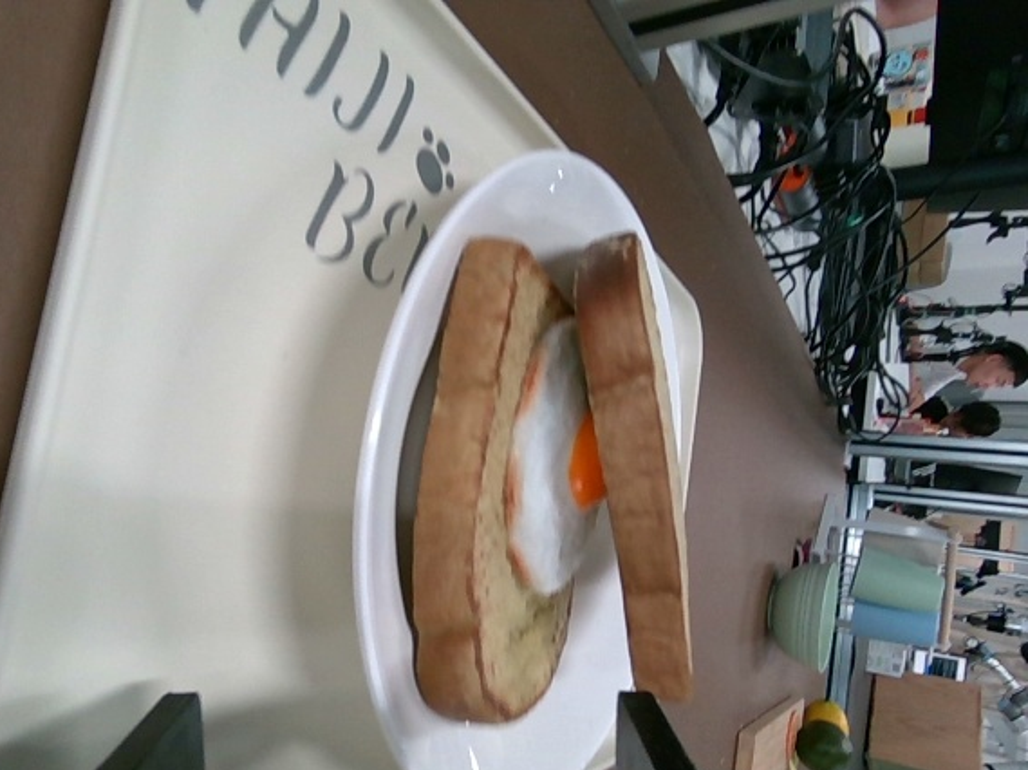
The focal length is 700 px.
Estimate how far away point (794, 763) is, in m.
0.91
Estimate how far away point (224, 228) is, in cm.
16.0
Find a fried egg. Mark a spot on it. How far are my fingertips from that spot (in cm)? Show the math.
Where the fingertips would meet: pixel (411, 706), depth ≈ 16.4 cm
Fried egg: pixel (555, 476), depth ≈ 22.3 cm
Forward = object depth - fingertip depth = 22.3 - 16.4 = 5.9 cm
Right of the fingertips ≈ 4.2 cm
Down from the fingertips ≈ -5.1 cm
Total distance = sqrt(forward^2 + right^2 + down^2) = sqrt(5.9^2 + 4.2^2 + (-5.1)^2) = 8.9 cm
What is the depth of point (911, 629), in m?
1.02
